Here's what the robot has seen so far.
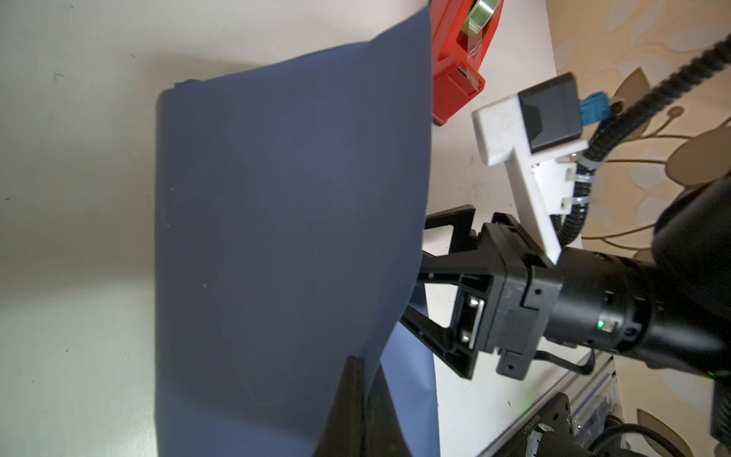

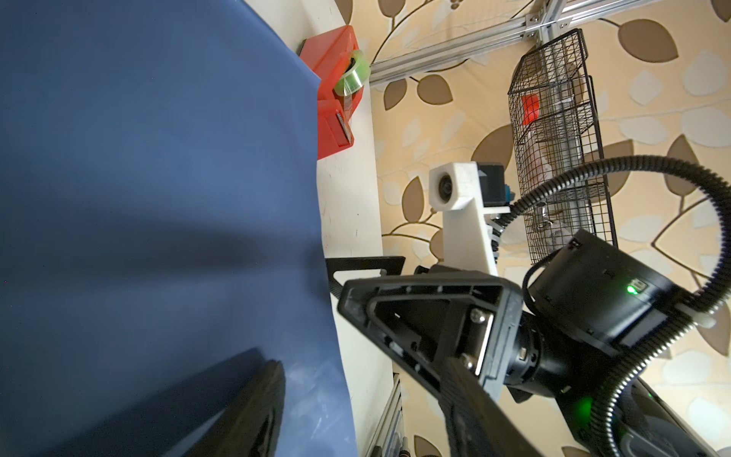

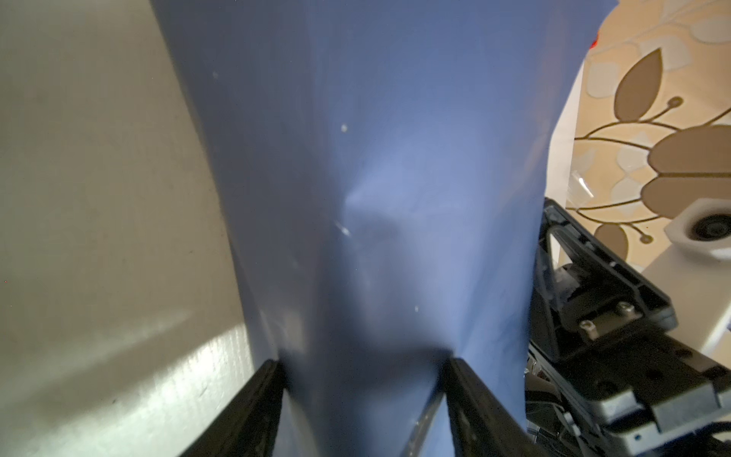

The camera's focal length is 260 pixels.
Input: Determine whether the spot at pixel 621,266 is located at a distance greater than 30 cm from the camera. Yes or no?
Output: No
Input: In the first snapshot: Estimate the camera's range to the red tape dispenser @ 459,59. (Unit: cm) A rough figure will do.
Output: 24 cm
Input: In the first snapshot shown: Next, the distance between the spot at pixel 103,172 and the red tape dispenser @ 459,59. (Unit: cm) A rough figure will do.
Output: 29 cm
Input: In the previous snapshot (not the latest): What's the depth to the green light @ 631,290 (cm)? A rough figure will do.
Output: 14 cm
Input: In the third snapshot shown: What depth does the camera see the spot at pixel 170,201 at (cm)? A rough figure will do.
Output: 9 cm
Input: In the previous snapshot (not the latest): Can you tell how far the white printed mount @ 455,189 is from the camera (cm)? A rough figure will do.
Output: 18 cm
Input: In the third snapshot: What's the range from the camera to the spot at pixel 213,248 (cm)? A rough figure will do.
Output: 10 cm
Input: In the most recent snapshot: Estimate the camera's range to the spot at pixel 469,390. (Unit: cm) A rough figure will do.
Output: 7 cm
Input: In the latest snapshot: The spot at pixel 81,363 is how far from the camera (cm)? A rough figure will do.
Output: 8 cm
